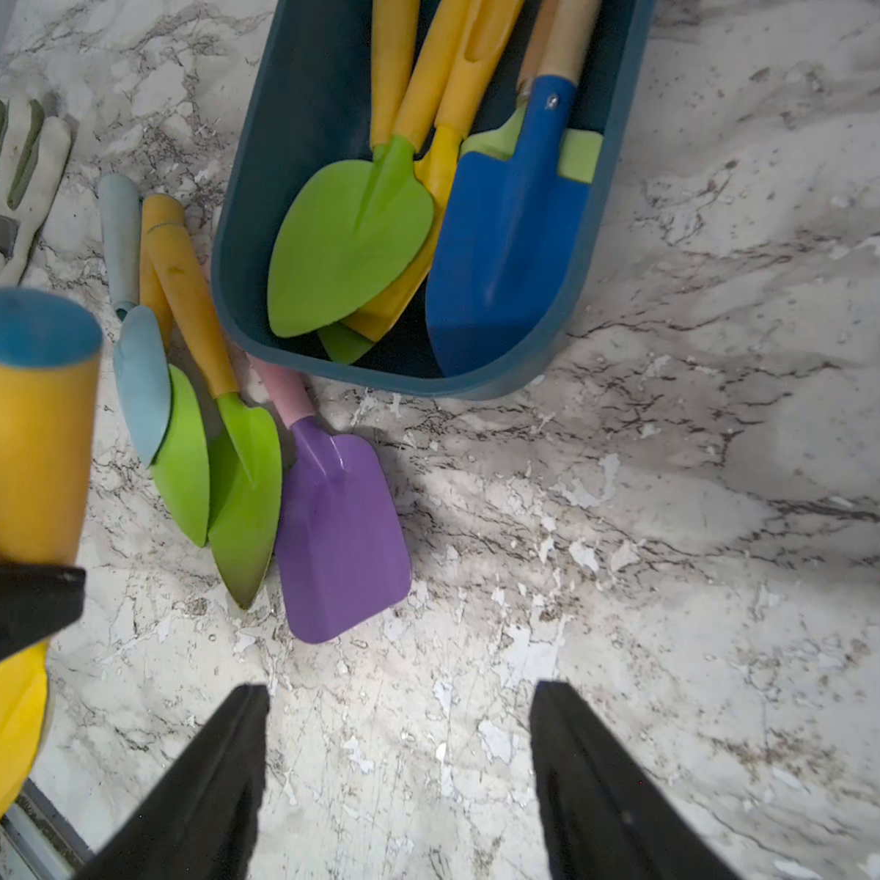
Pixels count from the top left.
what move, relative to the hand itself, reaches the dark teal storage box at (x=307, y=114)
Roughly is fine.
Answer: 42 millimeters left, then 113 millimeters up, then 230 millimeters forward
Before grasping the purple shovel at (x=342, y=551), does the gripper need to go left?
Answer: yes
how much further forward from the jaw tips to the purple shovel
Roughly is fine.
Answer: around 131 millimeters
